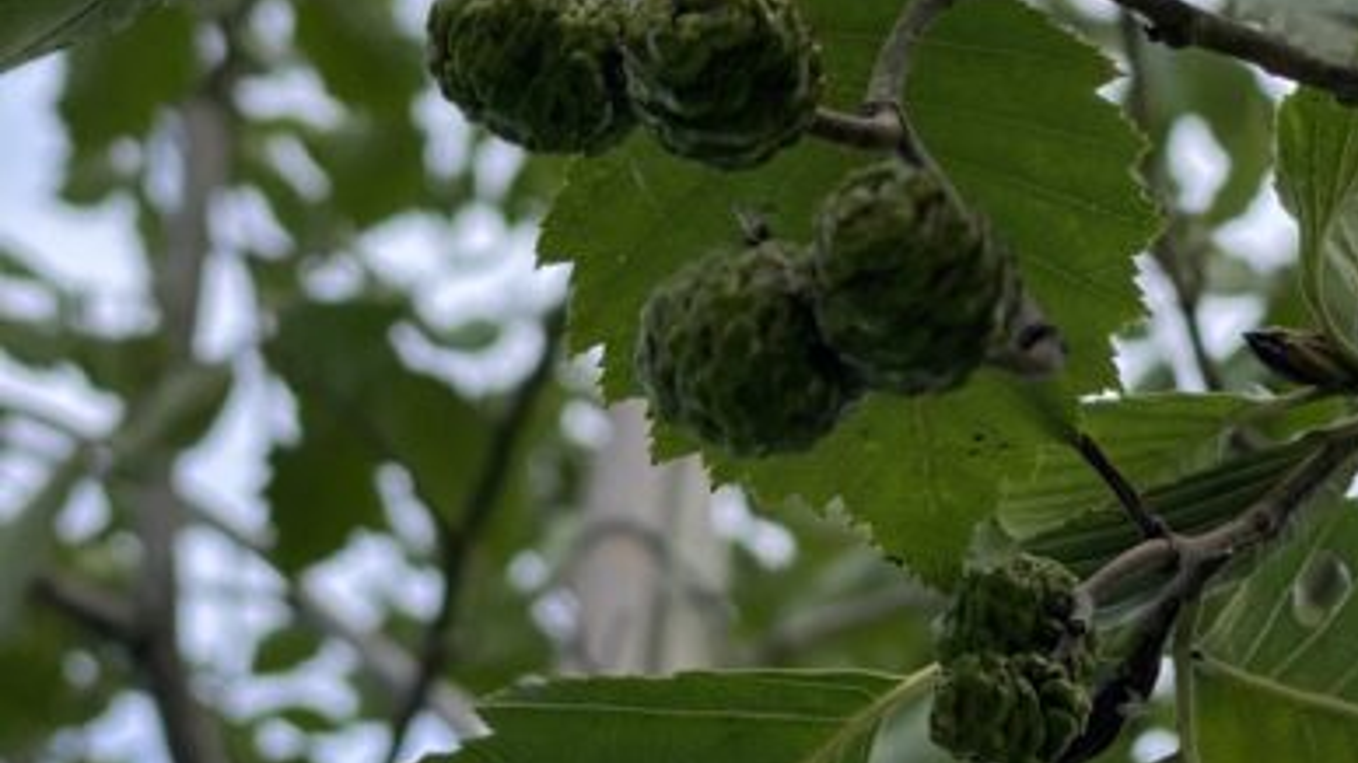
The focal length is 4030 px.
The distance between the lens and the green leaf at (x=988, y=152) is 0.339 metres.
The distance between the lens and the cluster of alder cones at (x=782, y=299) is 0.292 metres.
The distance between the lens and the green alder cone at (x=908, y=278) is 0.281 metres.
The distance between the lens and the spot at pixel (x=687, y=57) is 0.291 metres.
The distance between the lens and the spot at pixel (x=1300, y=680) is 0.382 metres.
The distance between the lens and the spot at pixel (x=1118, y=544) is 0.345 metres.
